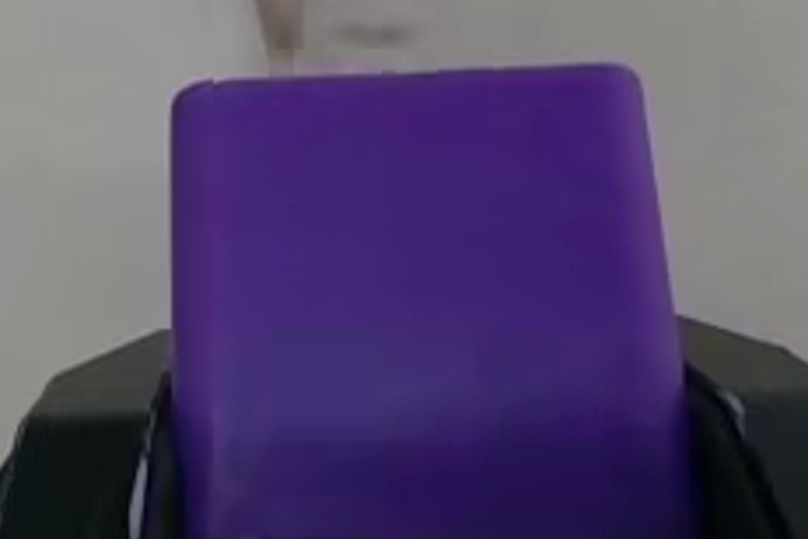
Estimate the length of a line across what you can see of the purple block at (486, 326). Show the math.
Actual span ≈ 2.8 cm
Endpoints: (173, 344), (673, 316)
Span in pixels = √((673 - 173)² + (344 - 316)²) = 501 px
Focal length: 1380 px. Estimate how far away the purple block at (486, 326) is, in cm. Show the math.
Depth = focal length · actual span / span in pixels = 1380 · 2.8 / 501 = 7.7 cm
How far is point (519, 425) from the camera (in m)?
0.075
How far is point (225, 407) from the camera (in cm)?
7.6
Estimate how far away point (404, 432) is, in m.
0.075
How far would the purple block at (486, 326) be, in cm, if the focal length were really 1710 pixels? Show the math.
Depth = focal length · actual span / span in pixels = 1710 · 2.8 / 501 = 9.6 cm
